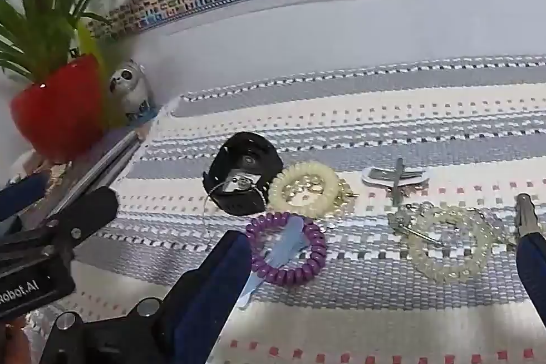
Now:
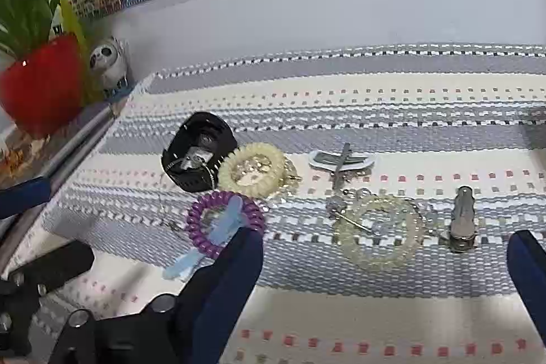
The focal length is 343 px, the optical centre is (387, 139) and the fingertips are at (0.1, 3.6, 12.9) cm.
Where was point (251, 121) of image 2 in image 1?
[292, 141]
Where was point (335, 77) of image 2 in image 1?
[373, 94]
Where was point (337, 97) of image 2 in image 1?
[378, 114]
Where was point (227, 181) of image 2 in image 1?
[279, 202]
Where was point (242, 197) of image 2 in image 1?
[301, 217]
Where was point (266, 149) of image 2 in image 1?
[316, 169]
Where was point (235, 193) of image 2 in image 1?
[291, 214]
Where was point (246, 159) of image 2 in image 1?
[296, 179]
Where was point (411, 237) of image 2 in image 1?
[481, 246]
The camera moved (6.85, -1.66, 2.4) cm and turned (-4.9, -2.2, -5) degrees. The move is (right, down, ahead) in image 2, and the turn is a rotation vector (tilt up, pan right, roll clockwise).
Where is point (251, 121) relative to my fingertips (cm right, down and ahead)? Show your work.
Same point in image 1: (292, 141)
Lens distortion: too large to triangulate
Depth ≈ 32.3 cm
Right of the camera ≈ -13.5 cm
Down from the camera ≈ -1.8 cm
Offset = (right, down, depth) − fingertips = (-13.5, -1.8, 32.3) − (0.1, 3.6, 12.9) = (-13.6, -5.4, 19.4) cm
Between the fingers? no
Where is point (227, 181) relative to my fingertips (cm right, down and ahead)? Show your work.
Same point in image 1: (279, 202)
Lens distortion: too large to triangulate
Depth ≈ 23.3 cm
Right of the camera ≈ -11.8 cm
Down from the camera ≈ 3.1 cm
Offset = (right, down, depth) − fingertips = (-11.8, 3.1, 23.3) − (0.1, 3.6, 12.9) = (-11.9, -0.5, 10.4) cm
Between the fingers? no
